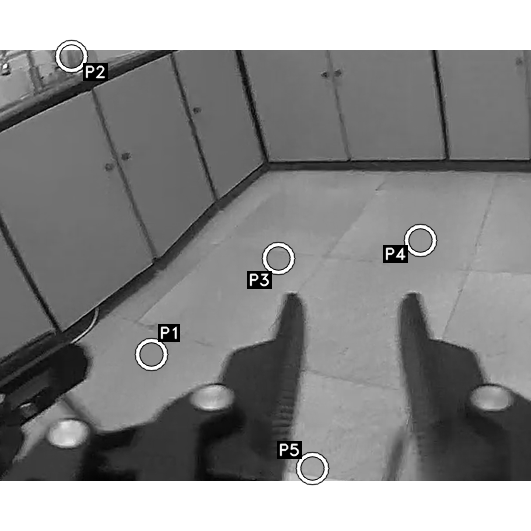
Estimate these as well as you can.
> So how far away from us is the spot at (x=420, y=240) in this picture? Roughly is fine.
About 1.5 meters.
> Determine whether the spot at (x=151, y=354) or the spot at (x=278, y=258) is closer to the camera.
The spot at (x=151, y=354), it seems.
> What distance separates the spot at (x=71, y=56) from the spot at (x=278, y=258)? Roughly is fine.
I'd say 1.3 meters.
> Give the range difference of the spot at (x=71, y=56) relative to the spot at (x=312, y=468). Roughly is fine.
By about 0.9 meters.
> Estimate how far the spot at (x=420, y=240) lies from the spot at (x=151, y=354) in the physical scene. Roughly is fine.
1.0 meters or so.
